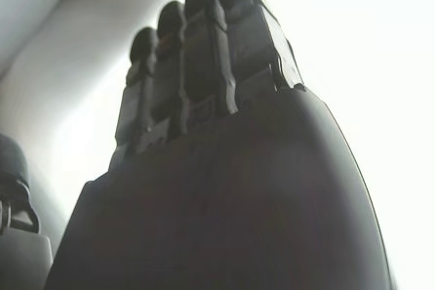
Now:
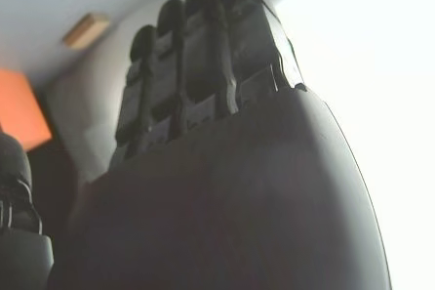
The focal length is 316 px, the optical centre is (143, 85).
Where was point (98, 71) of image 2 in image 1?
[2, 115]
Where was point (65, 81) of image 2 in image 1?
out of view
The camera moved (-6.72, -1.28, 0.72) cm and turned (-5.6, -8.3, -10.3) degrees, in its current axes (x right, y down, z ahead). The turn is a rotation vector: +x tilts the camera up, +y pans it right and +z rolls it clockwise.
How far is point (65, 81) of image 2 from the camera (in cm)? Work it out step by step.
Match in image 1: out of view, so can't triangulate
Depth by eye ≈ 49.4 cm
